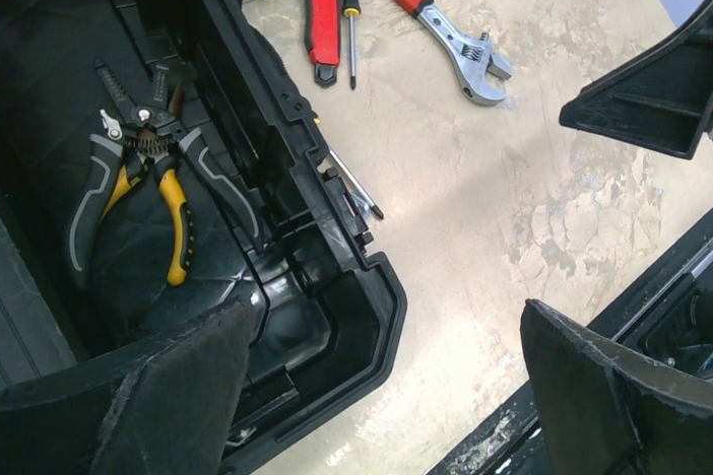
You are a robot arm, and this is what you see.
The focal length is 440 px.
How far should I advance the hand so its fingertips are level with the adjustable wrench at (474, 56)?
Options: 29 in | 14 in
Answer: 14 in
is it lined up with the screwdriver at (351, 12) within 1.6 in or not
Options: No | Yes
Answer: No
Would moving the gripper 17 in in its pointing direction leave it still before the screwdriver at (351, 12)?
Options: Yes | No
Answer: No
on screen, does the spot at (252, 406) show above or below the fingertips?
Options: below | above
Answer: below
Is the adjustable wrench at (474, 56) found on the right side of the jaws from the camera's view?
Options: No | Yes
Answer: Yes
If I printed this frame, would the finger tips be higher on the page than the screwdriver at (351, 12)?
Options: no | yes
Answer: no
